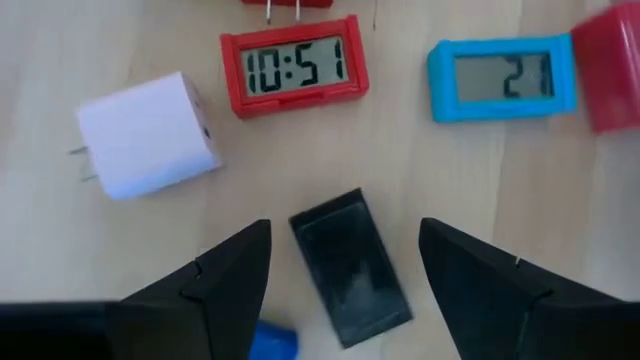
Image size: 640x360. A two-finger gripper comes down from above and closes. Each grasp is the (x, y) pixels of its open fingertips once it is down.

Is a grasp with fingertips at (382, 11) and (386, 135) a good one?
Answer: No

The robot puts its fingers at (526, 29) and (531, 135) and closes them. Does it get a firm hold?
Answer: Yes

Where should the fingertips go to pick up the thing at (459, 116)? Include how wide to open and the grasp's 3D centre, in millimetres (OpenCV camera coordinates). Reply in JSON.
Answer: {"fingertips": [[488, 28], [498, 143]], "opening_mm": 58, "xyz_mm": [87, -46, 160]}

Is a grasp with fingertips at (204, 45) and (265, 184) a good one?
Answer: No

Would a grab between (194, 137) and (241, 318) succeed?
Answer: No

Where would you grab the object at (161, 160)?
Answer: [[155, 50], [198, 228]]

